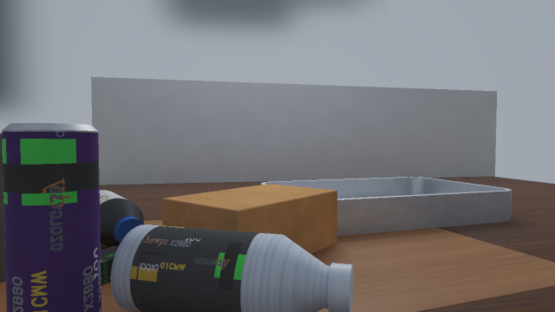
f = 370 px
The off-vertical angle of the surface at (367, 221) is 0°.
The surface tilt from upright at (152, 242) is 54°.
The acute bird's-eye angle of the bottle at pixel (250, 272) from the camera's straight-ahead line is 74°.
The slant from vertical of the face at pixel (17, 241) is 0°.
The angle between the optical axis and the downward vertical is 88°.
